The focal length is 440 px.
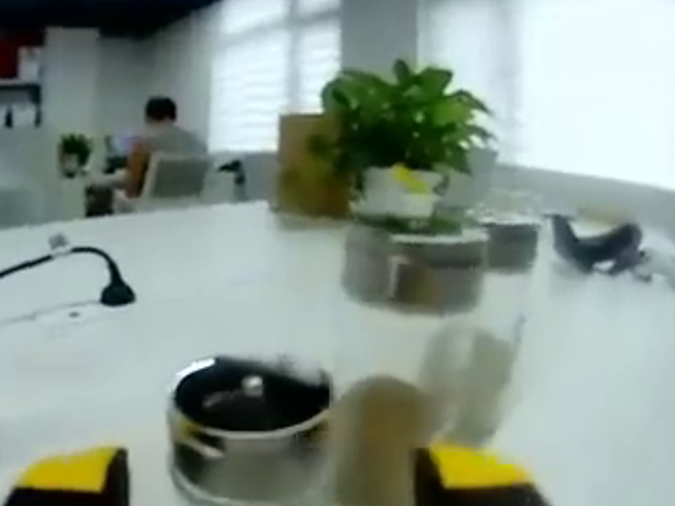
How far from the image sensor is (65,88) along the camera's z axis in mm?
4073

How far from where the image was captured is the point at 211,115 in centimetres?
413.2

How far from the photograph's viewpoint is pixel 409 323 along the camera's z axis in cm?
14.3

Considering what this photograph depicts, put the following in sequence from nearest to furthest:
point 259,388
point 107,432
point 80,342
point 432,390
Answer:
point 259,388
point 432,390
point 107,432
point 80,342

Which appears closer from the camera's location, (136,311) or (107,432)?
(107,432)

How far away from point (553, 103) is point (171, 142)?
7.330 feet

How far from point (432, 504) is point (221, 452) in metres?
0.05

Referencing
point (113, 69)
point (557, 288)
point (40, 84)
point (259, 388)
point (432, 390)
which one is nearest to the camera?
point (259, 388)

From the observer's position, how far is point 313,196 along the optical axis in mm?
1030

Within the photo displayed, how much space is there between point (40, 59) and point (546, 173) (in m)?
5.05

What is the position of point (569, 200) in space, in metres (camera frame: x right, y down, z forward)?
(1.280, -0.282, 2.126)

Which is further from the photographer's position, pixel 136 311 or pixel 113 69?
pixel 113 69

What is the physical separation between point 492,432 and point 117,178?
292.0 centimetres

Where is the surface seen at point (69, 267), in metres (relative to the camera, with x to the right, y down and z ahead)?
(-0.353, 0.019, 0.499)

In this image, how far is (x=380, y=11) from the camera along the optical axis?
271.6 cm

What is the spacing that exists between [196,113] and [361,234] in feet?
15.27

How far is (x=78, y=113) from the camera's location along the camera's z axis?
13.896ft

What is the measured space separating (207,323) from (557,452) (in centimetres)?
29.3

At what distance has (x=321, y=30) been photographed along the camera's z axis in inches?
122.00

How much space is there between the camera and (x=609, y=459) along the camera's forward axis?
197 mm

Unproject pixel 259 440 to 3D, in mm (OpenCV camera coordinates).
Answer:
(-17, 42, 90)

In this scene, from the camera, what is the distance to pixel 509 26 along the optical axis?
85.86 inches

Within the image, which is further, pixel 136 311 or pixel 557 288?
pixel 557 288
